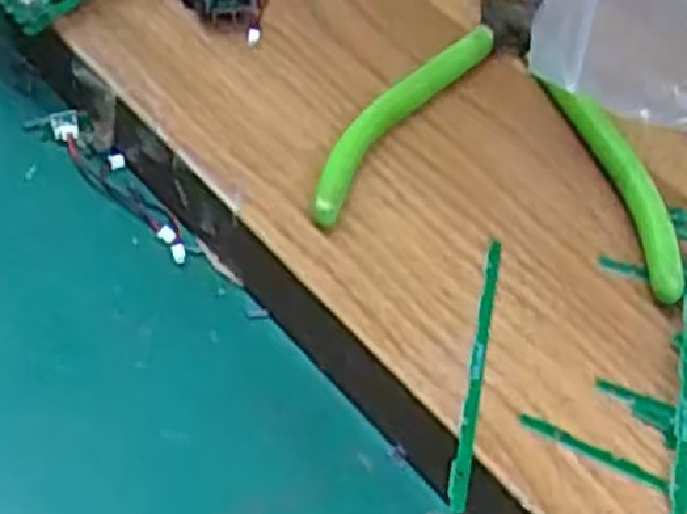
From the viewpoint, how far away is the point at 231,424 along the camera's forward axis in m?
0.277

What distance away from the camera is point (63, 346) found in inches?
11.30

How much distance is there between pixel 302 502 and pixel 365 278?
62mm

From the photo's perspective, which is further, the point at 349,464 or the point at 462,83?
the point at 462,83

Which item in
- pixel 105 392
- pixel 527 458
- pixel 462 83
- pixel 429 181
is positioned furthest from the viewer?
pixel 462 83

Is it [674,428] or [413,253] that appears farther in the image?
[413,253]

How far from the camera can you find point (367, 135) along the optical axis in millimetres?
316

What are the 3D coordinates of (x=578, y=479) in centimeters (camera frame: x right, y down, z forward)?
(5.6, 5.3, 25.1)

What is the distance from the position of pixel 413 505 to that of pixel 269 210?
3.57 inches

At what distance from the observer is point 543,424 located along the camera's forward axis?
0.258 meters

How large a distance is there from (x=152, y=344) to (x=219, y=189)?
0.048 metres

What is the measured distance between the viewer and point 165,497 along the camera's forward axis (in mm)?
260

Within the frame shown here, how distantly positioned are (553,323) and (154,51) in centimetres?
15.1

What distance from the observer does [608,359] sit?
27.8 centimetres

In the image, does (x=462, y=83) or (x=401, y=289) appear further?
(x=462, y=83)

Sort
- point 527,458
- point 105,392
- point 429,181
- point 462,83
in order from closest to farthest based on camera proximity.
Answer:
point 527,458, point 105,392, point 429,181, point 462,83

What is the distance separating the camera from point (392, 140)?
0.319 meters

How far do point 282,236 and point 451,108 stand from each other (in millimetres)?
78

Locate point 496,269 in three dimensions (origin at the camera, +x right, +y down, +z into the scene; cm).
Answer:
(4.3, 0.3, 29.2)

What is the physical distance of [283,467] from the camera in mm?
271

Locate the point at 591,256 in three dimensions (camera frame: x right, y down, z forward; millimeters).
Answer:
(72, 0, 305)

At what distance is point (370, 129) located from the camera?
0.316m

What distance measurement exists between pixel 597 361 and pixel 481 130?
0.088 m
